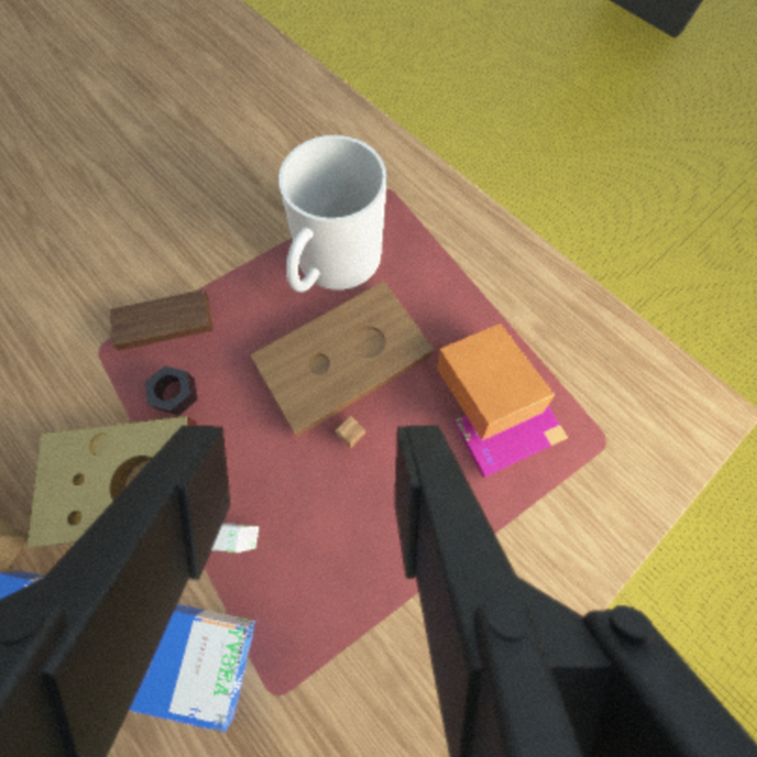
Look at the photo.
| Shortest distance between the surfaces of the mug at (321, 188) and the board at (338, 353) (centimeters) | 1.8 |
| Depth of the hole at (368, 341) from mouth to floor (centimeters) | 0.5 |
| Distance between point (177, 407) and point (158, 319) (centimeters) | 9.4 |
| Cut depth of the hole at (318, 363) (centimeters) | 0.6 |
